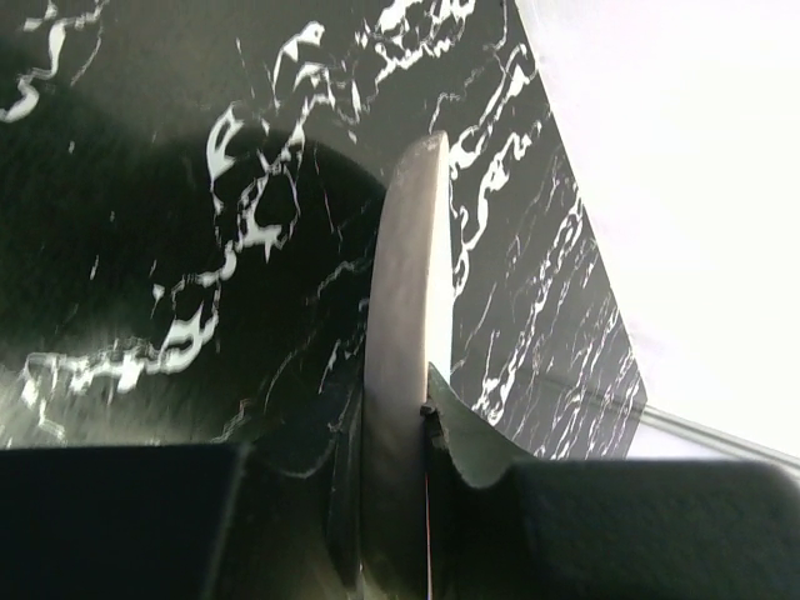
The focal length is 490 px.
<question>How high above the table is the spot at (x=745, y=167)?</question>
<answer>About 12.2 cm</answer>
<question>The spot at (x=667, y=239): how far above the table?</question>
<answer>About 6.7 cm</answer>
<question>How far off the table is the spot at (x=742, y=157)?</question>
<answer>About 12.0 cm</answer>
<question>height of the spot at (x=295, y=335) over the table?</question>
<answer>About 0.0 cm</answer>
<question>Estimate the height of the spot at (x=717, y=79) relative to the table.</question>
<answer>About 10.6 cm</answer>
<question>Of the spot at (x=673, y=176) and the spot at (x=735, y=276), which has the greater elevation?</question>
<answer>The spot at (x=735, y=276)</answer>
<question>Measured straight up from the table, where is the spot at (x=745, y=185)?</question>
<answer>About 12.3 cm</answer>
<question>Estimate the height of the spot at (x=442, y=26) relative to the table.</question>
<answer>About 0.0 cm</answer>
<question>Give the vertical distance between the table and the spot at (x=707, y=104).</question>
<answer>About 10.1 cm</answer>
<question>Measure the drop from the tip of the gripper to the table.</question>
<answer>About 8.4 cm</answer>
